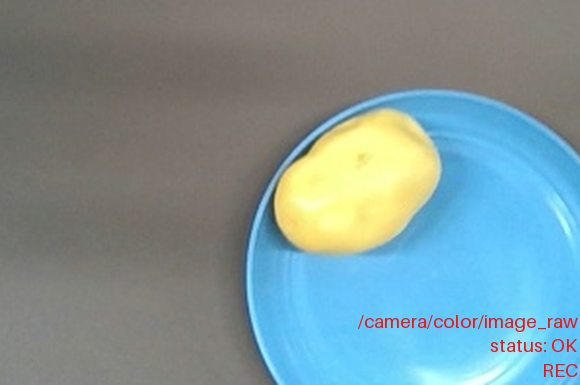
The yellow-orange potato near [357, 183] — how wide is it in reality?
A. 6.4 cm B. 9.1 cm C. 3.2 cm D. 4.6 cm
A
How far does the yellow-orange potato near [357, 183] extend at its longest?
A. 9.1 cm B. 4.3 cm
A
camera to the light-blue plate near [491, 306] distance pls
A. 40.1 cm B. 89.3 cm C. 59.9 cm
A
